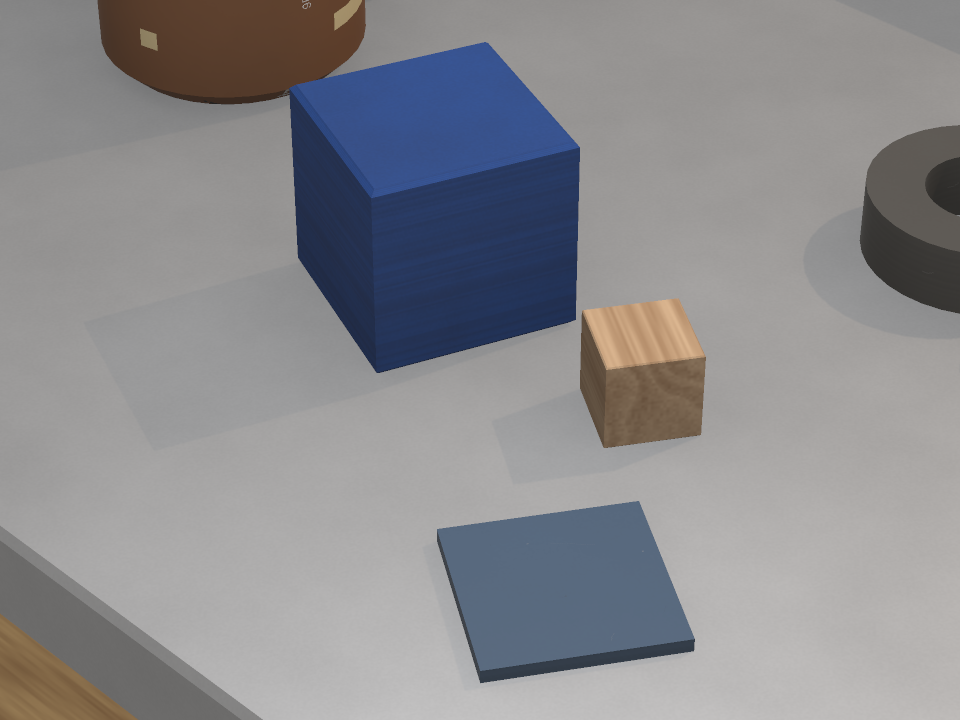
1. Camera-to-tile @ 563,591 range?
~0.600 m
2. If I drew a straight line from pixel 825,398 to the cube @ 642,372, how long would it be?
~0.055 m
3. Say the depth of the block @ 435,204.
~0.646 m
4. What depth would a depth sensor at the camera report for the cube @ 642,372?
~0.635 m
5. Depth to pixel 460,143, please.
~0.654 m
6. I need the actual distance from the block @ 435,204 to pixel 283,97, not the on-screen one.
~0.144 m
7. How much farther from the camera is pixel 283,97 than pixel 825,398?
~0.114 m
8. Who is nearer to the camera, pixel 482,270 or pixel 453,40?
Pixel 482,270
